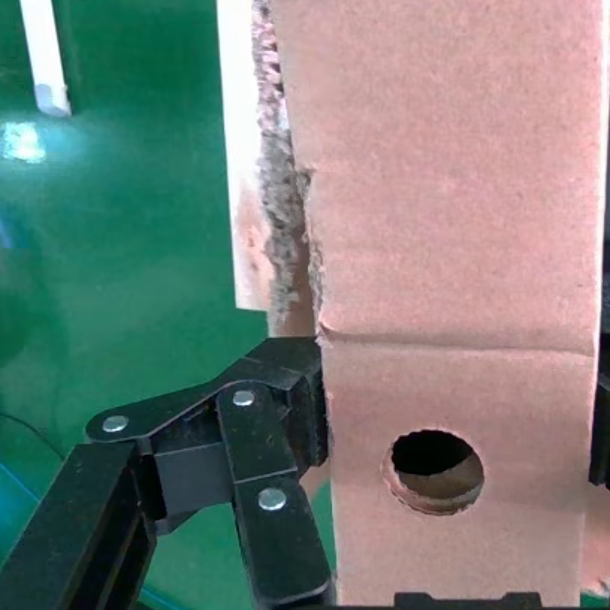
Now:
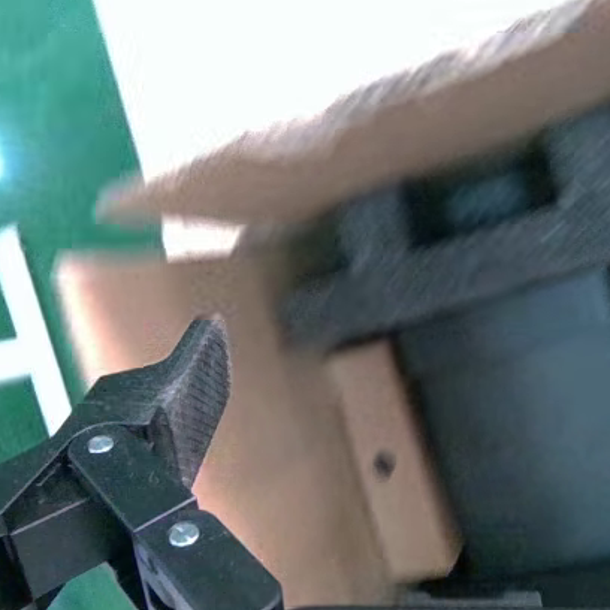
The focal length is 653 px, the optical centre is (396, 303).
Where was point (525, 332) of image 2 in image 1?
out of view
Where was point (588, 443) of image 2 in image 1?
out of view
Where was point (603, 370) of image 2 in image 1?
out of view
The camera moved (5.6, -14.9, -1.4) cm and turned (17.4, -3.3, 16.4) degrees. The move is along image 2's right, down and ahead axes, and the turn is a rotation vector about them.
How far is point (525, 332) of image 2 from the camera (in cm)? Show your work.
Match in image 1: out of view, so can't triangulate
Depth ≈ 46.3 cm
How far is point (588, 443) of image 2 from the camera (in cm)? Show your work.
Match in image 1: out of view, so can't triangulate
Depth ≈ 47.5 cm
